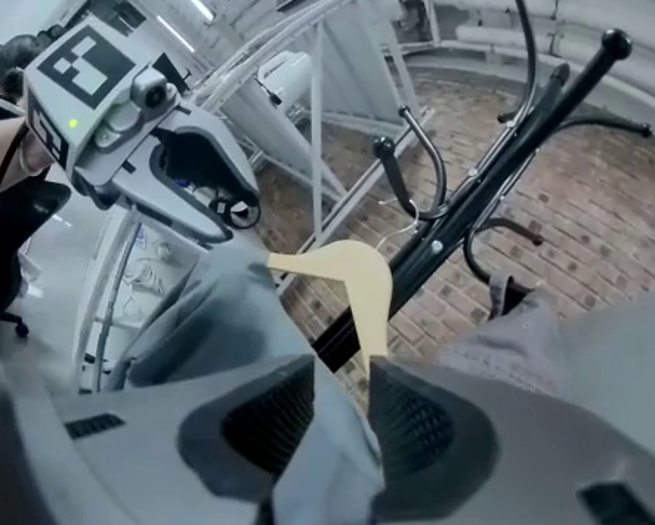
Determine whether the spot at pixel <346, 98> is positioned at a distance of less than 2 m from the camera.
Yes.
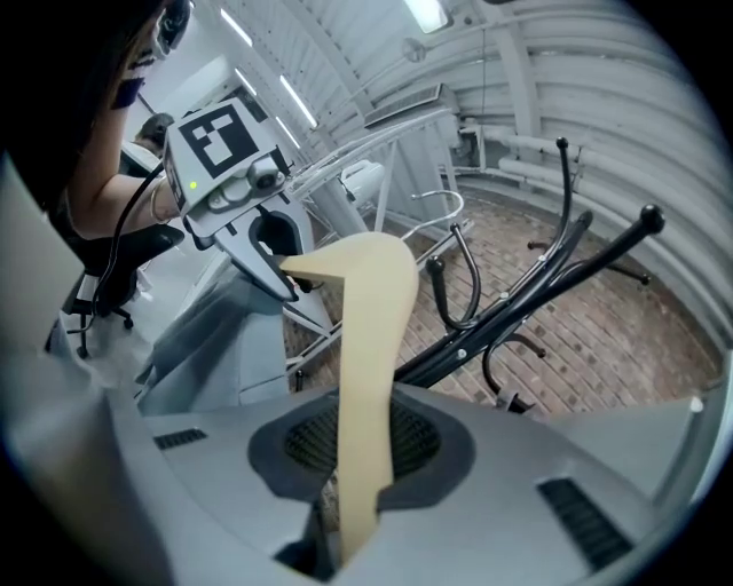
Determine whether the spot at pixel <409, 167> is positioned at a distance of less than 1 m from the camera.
Yes.
